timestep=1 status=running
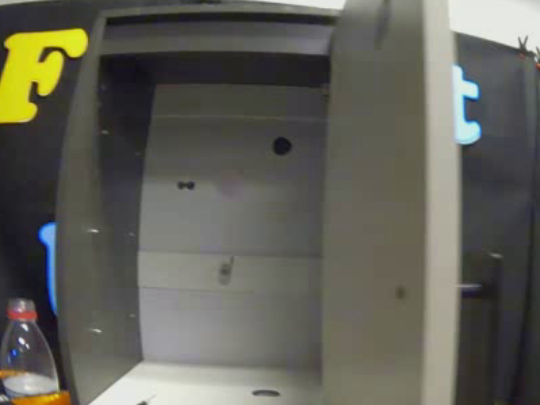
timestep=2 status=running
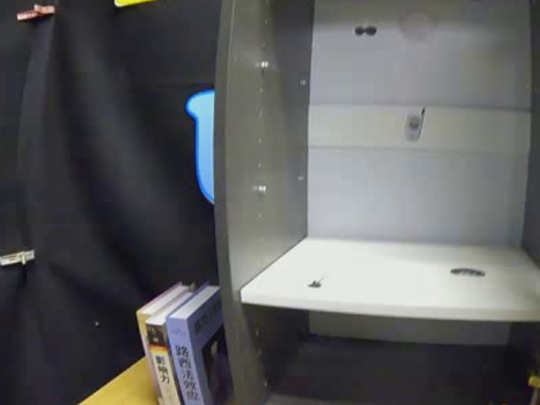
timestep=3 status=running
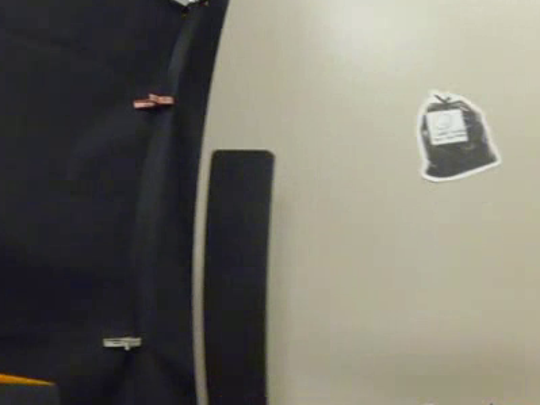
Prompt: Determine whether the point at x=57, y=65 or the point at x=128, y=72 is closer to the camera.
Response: The point at x=57, y=65.

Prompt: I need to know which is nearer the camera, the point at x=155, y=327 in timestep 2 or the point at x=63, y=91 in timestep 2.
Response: The point at x=155, y=327 in timestep 2.

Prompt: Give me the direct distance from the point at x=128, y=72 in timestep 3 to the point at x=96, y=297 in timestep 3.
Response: About 25.9 inches.

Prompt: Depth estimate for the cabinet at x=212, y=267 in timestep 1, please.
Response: About 30.2 inches.

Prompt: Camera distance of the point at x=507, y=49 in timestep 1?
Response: About 47.0 inches.

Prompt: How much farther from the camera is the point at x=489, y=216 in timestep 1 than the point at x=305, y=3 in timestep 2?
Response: 19.5 inches.

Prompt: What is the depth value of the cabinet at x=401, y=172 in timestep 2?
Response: About 24.3 inches.

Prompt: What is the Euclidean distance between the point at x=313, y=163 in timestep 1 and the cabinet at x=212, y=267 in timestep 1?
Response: About 11.3 inches.

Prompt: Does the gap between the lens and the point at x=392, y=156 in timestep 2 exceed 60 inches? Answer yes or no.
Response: No.

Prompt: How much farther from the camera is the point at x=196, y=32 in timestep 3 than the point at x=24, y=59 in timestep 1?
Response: 7.0 inches.

